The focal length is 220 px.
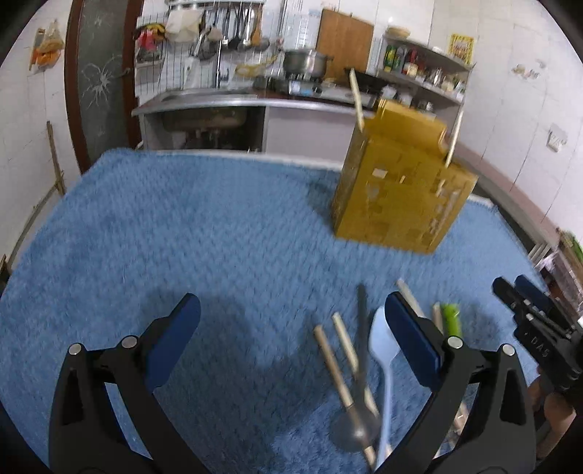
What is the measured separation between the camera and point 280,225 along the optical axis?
0.890 feet

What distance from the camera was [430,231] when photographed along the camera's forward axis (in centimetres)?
24.8

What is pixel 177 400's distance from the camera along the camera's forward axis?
0.377ft

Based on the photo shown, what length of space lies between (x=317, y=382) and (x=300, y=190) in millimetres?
262

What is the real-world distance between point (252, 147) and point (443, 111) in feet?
5.10

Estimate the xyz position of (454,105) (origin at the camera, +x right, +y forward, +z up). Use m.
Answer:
(1.286, 1.211, 1.001)

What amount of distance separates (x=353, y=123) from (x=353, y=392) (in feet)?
4.12

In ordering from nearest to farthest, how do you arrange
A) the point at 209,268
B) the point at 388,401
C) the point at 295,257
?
the point at 388,401 → the point at 209,268 → the point at 295,257

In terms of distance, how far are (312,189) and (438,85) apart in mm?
1643

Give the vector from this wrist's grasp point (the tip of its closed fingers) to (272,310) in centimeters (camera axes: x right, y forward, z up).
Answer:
(-1.7, 5.8, -3.3)

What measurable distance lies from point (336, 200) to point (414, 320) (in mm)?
228

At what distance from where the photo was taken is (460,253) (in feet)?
0.94

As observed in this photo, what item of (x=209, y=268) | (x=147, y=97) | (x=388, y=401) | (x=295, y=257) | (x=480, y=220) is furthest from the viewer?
(x=147, y=97)

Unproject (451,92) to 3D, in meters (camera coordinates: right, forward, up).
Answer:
(1.182, 1.100, 1.032)

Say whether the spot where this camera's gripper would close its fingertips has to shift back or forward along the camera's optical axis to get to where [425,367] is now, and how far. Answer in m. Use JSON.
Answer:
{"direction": "back", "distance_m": 0.070}

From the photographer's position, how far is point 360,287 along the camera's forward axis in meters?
0.22

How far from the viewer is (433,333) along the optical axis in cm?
6.9

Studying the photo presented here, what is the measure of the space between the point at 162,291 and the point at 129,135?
1.61m

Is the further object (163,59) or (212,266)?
(163,59)

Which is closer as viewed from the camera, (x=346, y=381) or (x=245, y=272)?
(x=346, y=381)

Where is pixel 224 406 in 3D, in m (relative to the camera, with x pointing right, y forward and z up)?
(-0.048, 0.121, -0.125)

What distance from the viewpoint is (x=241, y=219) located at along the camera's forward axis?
10.56 inches

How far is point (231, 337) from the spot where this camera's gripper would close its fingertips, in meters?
0.08

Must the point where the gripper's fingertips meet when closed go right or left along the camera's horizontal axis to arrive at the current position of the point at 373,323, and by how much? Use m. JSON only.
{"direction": "right", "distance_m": 0.075}

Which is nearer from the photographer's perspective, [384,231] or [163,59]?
[384,231]

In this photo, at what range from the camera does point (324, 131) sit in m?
1.10

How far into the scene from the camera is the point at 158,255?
0.683 feet
